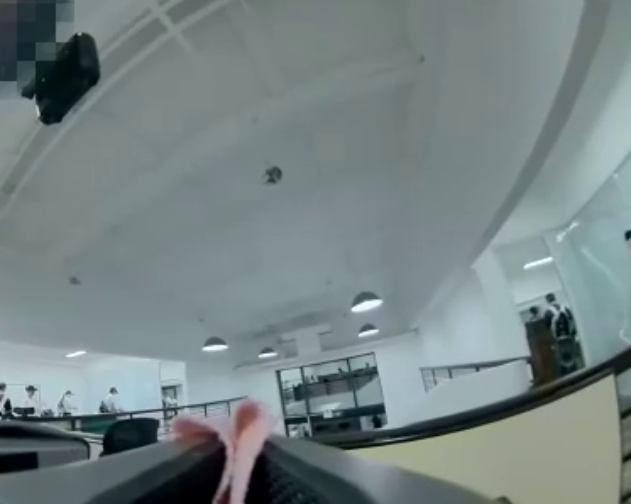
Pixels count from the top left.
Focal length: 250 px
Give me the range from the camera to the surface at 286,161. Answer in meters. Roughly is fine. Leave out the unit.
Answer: 3.05
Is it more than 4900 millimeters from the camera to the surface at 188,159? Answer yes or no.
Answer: no
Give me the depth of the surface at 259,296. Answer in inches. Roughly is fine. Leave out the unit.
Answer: 211
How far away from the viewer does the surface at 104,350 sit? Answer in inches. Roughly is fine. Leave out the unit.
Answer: 122
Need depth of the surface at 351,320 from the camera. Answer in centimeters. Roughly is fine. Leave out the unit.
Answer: 671
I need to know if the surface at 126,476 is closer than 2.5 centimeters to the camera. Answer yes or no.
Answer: no
